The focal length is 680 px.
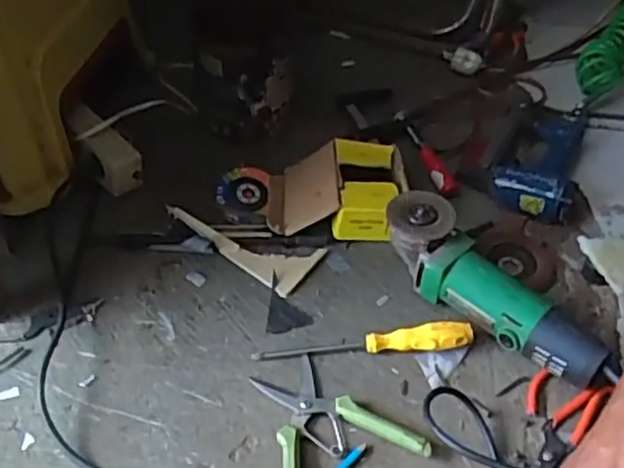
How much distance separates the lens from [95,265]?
2.485ft

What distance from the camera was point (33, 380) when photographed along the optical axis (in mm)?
661

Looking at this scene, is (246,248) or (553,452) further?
(246,248)

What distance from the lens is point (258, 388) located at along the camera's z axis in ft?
2.16

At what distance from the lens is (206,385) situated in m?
0.66

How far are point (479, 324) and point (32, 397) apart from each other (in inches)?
17.33

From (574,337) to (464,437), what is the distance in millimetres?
140

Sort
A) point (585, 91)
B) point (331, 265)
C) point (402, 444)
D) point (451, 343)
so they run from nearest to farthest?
point (402, 444)
point (451, 343)
point (331, 265)
point (585, 91)

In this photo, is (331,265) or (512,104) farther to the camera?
(512,104)

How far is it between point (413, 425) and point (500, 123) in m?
0.49

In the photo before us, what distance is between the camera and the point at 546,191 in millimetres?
815

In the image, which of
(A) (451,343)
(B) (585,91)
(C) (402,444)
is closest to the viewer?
(C) (402,444)

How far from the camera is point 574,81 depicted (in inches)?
40.51

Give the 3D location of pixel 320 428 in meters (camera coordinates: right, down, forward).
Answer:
(0.008, 0.181, 0.639)

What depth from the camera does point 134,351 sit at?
689 mm

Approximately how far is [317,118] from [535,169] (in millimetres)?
298

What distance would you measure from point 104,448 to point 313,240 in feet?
1.03

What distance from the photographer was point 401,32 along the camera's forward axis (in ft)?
3.71

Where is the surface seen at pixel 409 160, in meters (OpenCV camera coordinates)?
(0.127, -0.096, 0.890)

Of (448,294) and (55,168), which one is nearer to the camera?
(448,294)

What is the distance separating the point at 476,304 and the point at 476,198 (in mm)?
210

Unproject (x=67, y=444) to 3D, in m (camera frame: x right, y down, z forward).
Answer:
(-0.217, 0.188, 0.614)

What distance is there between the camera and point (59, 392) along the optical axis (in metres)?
0.65
